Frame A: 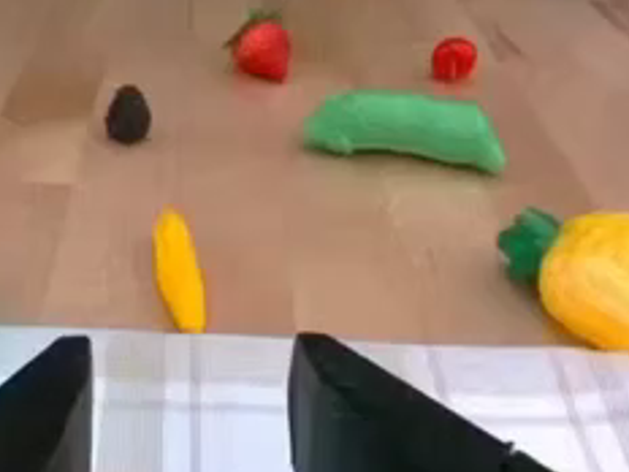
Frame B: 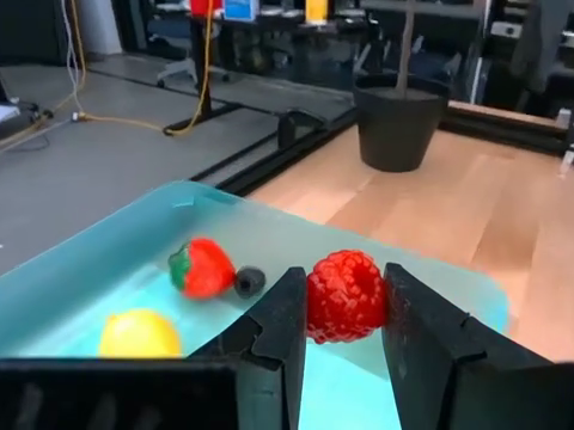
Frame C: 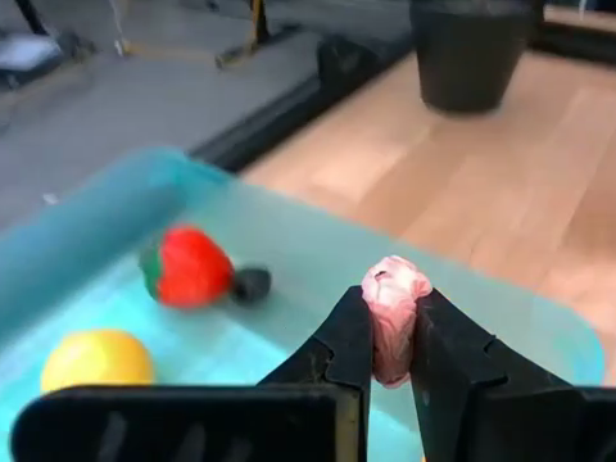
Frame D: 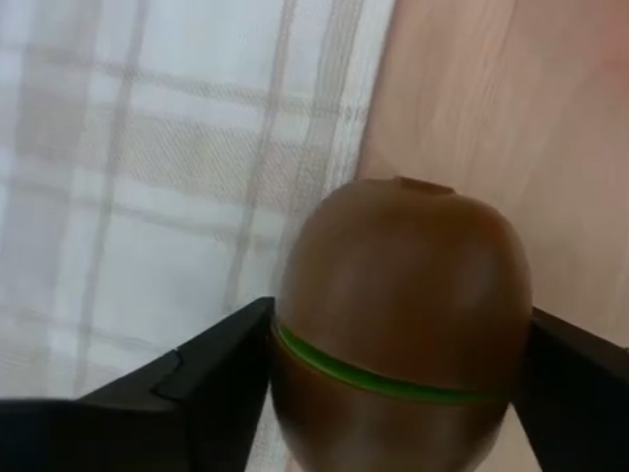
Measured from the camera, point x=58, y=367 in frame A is nine centimetres away.
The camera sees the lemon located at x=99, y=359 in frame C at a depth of nineteen centimetres.
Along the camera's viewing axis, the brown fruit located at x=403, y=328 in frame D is seven centimetres out.
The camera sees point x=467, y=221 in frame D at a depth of eight centimetres.
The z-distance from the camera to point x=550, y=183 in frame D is ten centimetres.
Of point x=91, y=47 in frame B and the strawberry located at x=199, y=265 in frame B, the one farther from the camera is point x=91, y=47 in frame B.
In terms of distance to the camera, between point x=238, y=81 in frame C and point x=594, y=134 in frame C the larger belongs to point x=238, y=81 in frame C.
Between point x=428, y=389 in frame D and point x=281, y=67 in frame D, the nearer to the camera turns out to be point x=428, y=389 in frame D.
